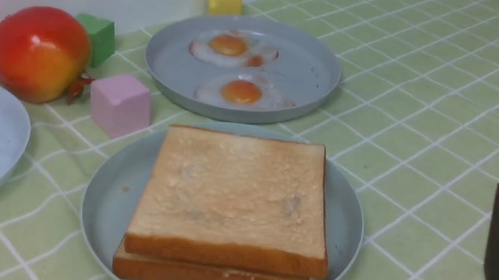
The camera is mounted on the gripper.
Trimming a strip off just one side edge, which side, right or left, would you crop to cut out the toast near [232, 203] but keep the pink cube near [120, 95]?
Right.

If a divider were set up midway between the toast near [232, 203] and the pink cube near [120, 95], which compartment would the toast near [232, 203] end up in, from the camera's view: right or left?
Right.

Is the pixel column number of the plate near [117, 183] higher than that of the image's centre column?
No.

